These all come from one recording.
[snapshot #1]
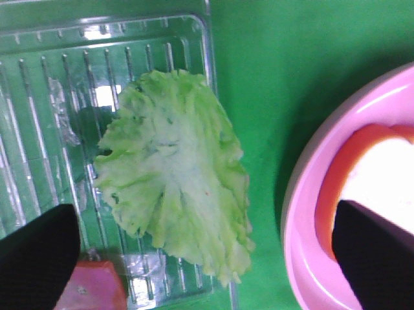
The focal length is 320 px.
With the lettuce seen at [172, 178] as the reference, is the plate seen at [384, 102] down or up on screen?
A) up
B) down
A)
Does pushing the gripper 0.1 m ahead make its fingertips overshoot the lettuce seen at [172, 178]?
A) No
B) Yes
B)
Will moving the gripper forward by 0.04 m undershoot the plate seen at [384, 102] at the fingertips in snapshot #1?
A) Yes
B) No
A)
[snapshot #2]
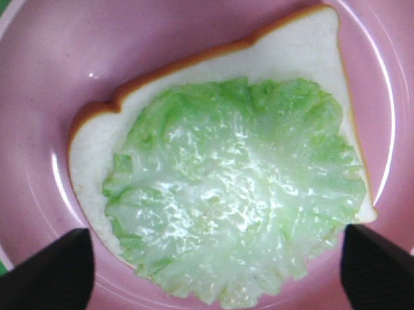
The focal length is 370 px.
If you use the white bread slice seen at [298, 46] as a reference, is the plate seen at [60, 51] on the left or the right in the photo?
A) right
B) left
B)
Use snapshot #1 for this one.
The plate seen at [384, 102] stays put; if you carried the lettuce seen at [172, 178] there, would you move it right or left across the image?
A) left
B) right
B)
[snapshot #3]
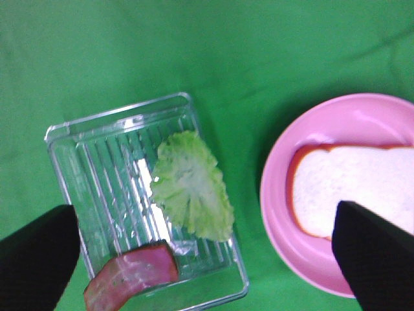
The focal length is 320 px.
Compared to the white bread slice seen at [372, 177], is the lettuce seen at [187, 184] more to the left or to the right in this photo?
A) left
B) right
A)
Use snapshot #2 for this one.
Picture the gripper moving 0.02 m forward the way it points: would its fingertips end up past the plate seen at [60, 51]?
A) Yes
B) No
B)
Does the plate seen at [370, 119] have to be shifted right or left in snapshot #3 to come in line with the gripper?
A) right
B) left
B)
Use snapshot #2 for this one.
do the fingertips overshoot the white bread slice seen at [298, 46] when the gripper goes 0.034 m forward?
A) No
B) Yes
A)
